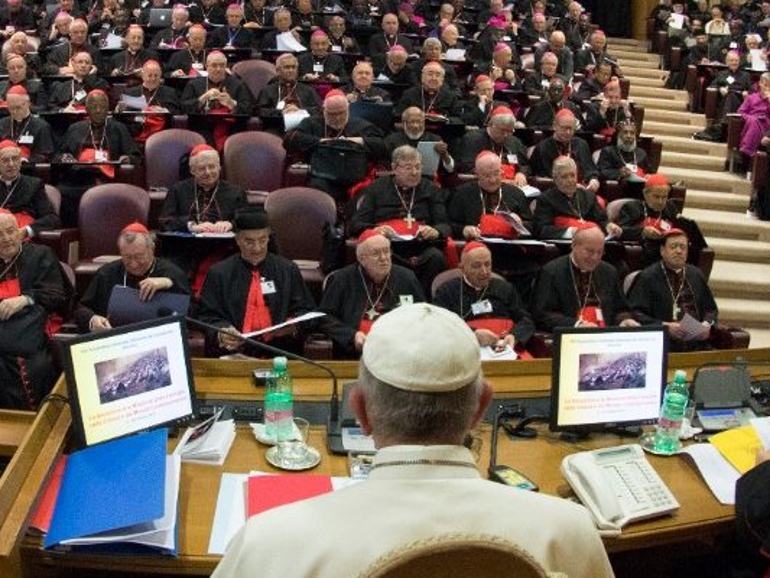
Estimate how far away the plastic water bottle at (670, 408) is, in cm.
306.5
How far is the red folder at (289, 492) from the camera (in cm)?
252.3
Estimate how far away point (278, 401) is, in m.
2.941
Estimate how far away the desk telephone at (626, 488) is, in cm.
261.1
